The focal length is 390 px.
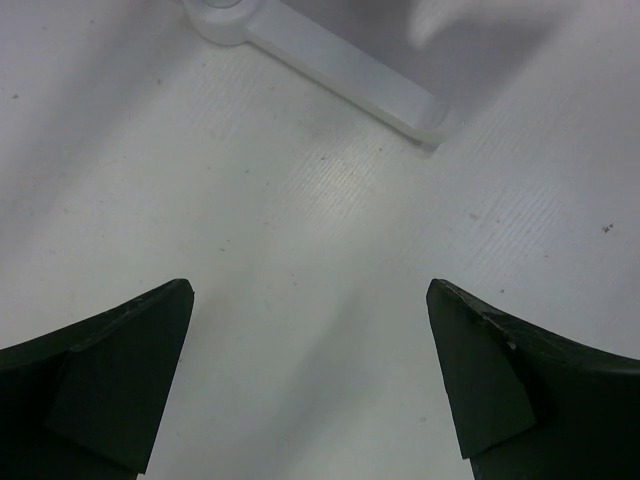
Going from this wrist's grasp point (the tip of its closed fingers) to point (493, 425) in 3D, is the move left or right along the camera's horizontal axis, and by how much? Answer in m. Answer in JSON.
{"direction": "right", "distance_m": 0.047}

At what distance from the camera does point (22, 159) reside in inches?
10.88

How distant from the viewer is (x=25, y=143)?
276mm

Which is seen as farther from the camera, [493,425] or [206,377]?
[206,377]

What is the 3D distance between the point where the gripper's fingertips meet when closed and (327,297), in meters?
0.144

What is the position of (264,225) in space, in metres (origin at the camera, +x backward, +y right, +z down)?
(-0.287, -0.043, -0.015)

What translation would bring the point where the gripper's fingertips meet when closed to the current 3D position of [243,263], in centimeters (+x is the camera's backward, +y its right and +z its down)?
(-13.7, -5.2, -0.3)

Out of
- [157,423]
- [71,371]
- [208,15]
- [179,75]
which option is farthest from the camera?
[179,75]

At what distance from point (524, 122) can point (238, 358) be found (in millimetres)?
281

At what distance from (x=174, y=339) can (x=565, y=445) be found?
0.115 metres

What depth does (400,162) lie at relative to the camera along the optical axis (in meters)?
0.293

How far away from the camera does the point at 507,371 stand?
8.6 cm

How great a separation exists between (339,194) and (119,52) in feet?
0.622

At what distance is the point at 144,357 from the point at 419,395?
0.782 ft

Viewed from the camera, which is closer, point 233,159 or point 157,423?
point 157,423

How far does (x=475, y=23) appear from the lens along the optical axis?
29.4 cm

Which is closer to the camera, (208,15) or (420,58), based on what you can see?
(208,15)

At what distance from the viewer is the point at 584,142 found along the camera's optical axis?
0.301 metres

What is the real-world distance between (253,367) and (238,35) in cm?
23.9

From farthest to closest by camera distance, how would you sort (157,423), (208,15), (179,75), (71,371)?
(179,75), (208,15), (157,423), (71,371)

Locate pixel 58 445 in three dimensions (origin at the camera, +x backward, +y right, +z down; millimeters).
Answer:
(-77, -53, 40)

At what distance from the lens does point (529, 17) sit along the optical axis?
0.297 meters

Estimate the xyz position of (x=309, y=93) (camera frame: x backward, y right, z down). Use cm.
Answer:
(-28.8, -1.0, -11.2)

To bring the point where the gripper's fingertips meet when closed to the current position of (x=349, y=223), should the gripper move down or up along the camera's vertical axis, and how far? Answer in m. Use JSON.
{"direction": "up", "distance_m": 0.033}

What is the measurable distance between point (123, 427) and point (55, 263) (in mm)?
229

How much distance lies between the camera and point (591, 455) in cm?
6.3

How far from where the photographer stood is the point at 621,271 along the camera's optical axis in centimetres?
30.5
